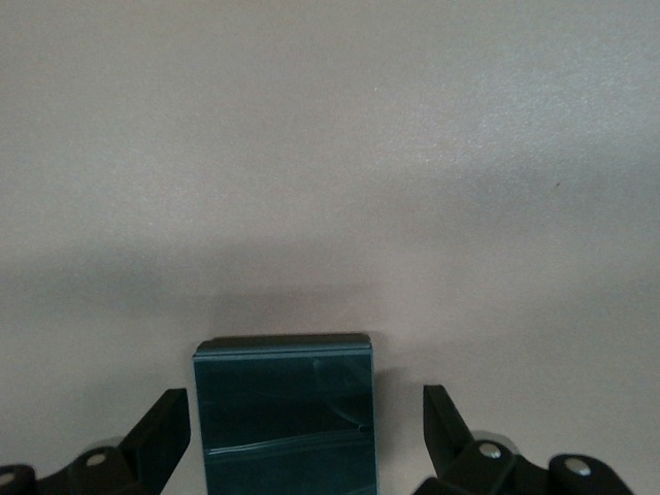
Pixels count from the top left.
Please verify whether the lens is less than 9 cm from the spot at pixel 452,416.
no

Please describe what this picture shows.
A dark, glossy rectangular object with a teal tint lies on a plain greyish surface between two black gripper fingers.

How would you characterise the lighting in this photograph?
Dim, soft and uneven

I need to know: is the point at 284,413 nearer the camera than the spot at pixel 131,469 is?
no

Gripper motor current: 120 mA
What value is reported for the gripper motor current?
The gripper motor current is reported as 120 mA.

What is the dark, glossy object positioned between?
The two black gripper fingers

camera to the spot at pixel 389,219 distance pls
Reply in plain English.
16.5 cm, roughly.

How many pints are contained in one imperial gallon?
Eight pints

